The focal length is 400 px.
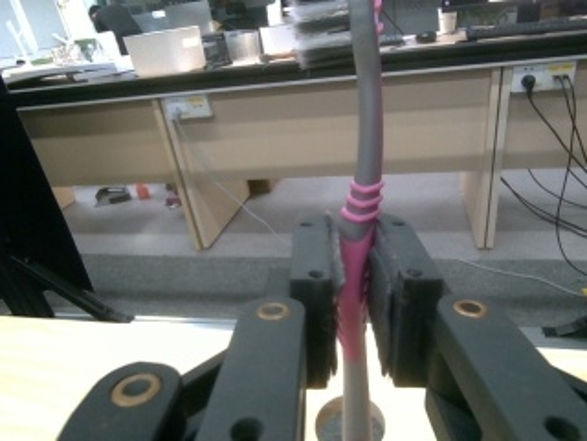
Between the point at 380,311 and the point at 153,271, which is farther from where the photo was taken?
the point at 153,271

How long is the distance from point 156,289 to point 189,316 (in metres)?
0.25

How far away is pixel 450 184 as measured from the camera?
203.0 cm

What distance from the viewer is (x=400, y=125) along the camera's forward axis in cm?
136.9

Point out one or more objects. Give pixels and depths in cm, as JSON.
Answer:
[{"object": "toothbrush", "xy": [360, 228], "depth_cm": 9.3}]

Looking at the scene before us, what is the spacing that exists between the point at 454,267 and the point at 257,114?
3.013ft

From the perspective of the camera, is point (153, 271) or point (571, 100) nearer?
point (571, 100)

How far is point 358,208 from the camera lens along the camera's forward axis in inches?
3.58

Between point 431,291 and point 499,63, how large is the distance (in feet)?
2.88

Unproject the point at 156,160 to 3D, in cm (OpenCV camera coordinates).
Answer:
(-54.4, -23.8, 161.8)

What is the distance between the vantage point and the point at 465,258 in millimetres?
1489

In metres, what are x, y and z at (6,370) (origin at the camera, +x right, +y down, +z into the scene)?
(-0.271, 0.142, 0.387)

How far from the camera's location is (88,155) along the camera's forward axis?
1680 millimetres

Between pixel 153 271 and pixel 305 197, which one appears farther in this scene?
pixel 305 197

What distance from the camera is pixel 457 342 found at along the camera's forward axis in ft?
0.20

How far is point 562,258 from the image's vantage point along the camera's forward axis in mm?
1398

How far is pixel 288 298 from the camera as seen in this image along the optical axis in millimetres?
75

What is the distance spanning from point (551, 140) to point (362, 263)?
144.2 cm
